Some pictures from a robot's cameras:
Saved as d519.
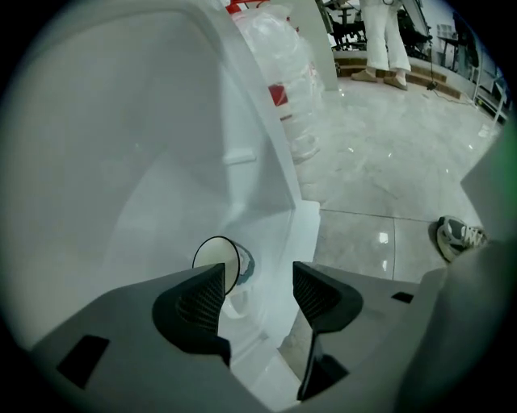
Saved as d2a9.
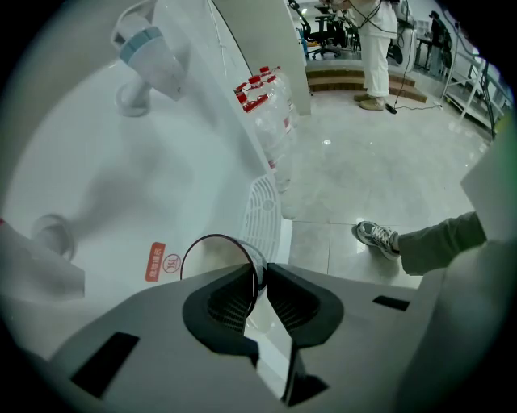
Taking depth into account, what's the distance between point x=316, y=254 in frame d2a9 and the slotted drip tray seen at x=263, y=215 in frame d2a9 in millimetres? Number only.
456
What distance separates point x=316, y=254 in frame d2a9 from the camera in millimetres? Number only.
518
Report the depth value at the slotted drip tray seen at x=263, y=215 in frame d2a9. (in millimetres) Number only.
211
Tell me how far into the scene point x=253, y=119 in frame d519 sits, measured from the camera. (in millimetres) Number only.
108
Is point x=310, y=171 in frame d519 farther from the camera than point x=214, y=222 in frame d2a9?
yes
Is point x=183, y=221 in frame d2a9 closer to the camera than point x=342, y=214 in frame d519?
yes
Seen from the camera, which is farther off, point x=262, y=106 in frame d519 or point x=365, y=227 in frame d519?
point x=365, y=227 in frame d519
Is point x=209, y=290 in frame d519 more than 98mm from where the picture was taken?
no
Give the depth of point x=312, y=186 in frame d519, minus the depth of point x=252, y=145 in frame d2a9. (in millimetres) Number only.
133
